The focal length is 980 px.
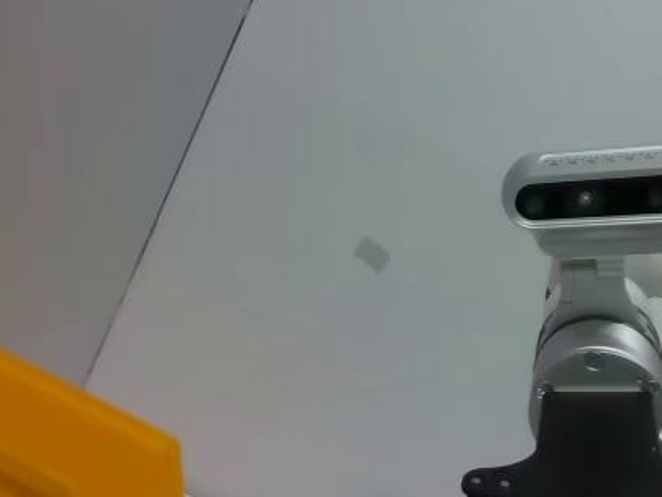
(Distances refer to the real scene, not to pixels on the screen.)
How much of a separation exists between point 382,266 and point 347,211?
0.192 feet

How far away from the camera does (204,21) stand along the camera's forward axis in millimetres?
822

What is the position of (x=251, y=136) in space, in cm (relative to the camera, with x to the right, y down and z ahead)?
(-7.2, -10.2, 89.4)

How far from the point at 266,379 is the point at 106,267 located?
0.17 metres

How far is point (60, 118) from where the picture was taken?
68.1cm

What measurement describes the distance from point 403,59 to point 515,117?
11.1 cm

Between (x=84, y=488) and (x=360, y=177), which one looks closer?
(x=84, y=488)

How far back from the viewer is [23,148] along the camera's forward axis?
65.5 cm

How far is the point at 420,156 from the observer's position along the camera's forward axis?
0.87m

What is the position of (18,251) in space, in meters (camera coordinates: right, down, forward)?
(-0.223, 0.002, 0.708)

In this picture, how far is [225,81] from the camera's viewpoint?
89.6 cm

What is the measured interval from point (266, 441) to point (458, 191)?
283 millimetres

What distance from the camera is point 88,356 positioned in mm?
902

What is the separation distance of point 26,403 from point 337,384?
0.33 meters

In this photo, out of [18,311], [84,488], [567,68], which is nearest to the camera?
[84,488]

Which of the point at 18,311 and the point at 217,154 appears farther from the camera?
the point at 217,154

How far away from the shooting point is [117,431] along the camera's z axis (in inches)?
24.14

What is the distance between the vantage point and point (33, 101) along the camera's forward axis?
64.1 centimetres

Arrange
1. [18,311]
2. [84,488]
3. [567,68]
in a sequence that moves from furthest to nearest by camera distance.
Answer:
[567,68], [18,311], [84,488]

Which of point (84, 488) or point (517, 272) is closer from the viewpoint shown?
point (84, 488)

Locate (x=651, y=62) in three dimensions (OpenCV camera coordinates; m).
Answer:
(0.269, -0.157, 0.829)

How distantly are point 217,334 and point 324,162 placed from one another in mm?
185

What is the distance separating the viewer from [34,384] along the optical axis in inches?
24.61
